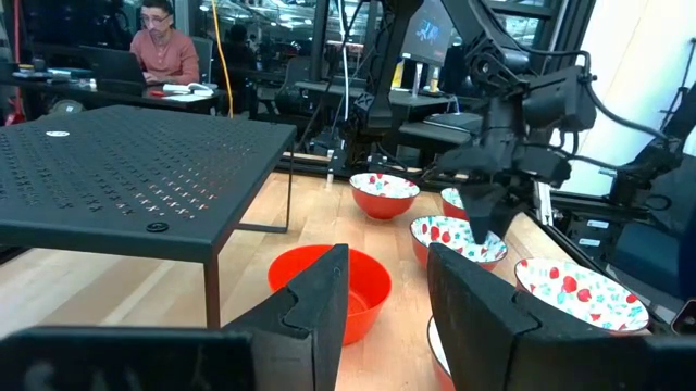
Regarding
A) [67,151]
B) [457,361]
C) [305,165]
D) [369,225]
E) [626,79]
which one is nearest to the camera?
[457,361]

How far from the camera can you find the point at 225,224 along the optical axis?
18.1 centimetres

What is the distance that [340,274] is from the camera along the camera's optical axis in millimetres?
85

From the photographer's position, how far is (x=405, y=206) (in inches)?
22.75

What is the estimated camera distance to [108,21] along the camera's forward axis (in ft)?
9.26

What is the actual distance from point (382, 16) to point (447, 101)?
806 mm

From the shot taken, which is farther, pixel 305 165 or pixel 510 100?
pixel 305 165

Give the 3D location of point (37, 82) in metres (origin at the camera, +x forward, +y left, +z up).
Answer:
(2.169, 1.952, 0.727)

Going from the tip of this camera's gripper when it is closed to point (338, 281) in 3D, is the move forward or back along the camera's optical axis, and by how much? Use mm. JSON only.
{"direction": "back", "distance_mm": 27}

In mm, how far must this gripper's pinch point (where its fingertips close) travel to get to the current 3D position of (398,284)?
328

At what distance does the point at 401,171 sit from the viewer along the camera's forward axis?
796mm

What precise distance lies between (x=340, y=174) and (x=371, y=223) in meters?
0.21

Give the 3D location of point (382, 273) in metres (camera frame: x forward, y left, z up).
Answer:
(0.356, -0.031, -0.075)

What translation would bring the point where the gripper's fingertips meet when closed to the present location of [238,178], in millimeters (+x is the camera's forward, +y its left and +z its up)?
(138, 89, 33)

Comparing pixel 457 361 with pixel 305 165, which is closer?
pixel 457 361

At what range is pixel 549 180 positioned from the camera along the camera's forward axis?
40.9 cm

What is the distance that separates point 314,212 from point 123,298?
30.5 cm

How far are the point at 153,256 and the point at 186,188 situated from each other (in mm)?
68

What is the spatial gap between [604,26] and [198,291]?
45.49 inches

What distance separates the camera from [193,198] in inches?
8.17

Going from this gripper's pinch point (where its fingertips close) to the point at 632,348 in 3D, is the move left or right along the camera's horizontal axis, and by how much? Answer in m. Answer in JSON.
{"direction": "right", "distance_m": 0.018}

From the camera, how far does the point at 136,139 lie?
0.31 metres

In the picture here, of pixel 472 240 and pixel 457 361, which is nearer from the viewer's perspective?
pixel 457 361

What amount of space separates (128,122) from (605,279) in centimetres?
52.6

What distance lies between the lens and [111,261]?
39.7 cm

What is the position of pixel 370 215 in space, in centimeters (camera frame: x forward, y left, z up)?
(59.4, -3.2, -2.8)

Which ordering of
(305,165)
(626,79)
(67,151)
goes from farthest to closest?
(626,79) → (305,165) → (67,151)
